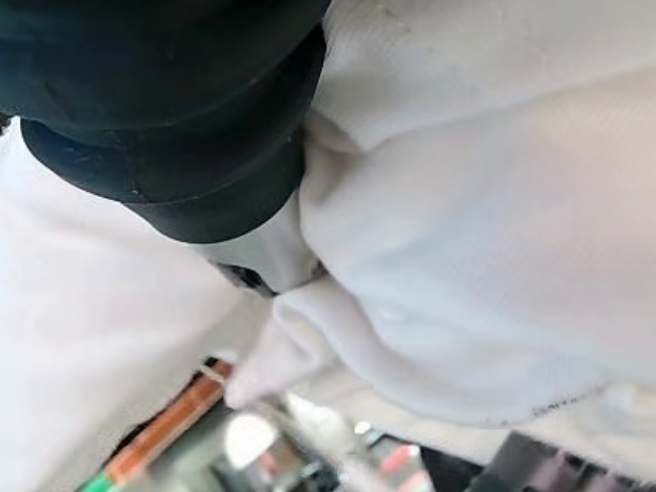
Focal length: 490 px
Q: Say how far pixel x=645, y=30 is from pixel x=608, y=166. (Unit: mm) A rough figure will do.
A: 18 millimetres
Q: Pixel x=292, y=278 and pixel x=608, y=166: which of them is farther from the lens?
1: pixel x=292, y=278 2: pixel x=608, y=166
A: 1
Q: How long would a straight line from pixel x=278, y=221 to pixel x=141, y=364 be?
1: 66 millimetres 2: 297 millimetres 3: 140 millimetres 4: 31 millimetres
A: 1
Q: whether pixel x=141, y=364 is farther from the viewer than pixel x=278, y=221
1: No 2: Yes
A: 2
